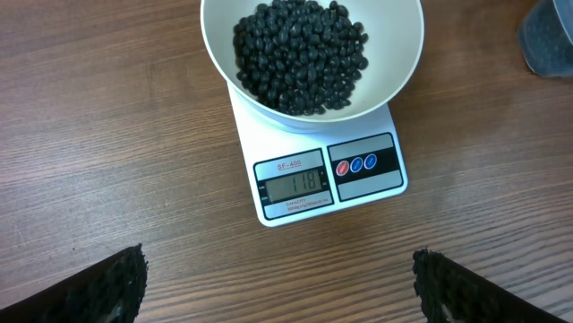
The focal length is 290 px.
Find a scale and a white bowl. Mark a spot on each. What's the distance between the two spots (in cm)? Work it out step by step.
Scale: pixel (323, 171), depth ≈ 28.0 cm
White bowl: pixel (390, 18), depth ≈ 25.2 cm
Difference in the image plane ≈ 14.6 cm
Depth difference = 28.0 − 25.2 = 2.8 cm
Straight-line distance = √(difference in the image plane² + depth difference²) = √(14.6² + 2.8²) = 14.9 cm
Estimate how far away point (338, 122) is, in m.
0.21
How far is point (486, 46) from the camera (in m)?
0.34
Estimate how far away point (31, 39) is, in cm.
30.2
